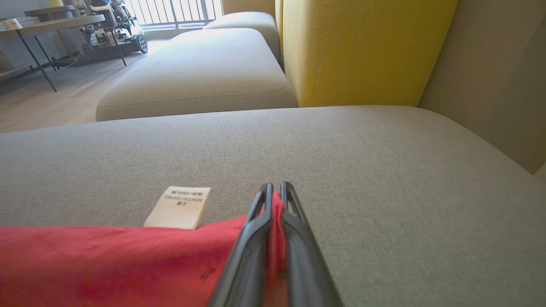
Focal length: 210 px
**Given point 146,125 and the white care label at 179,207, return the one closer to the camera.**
The white care label at 179,207

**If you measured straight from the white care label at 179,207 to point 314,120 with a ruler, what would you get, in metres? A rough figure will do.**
0.25 m

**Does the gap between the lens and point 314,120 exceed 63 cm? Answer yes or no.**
No

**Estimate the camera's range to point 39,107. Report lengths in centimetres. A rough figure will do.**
142 cm

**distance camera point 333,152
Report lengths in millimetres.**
276 mm

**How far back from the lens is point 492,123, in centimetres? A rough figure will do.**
39 cm

